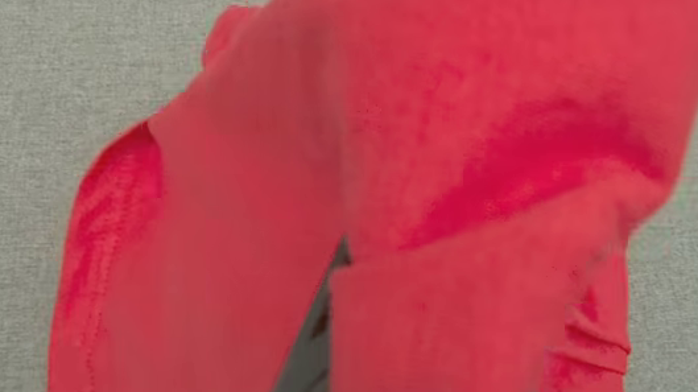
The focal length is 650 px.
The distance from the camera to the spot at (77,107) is 28 centimetres.
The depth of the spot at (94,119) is 28 centimetres.
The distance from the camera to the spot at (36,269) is 25 centimetres.
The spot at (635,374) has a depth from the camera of 27 centimetres.
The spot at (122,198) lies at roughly 22 centimetres from the camera.
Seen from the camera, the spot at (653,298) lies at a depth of 28 centimetres.
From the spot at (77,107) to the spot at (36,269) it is 7 centimetres.
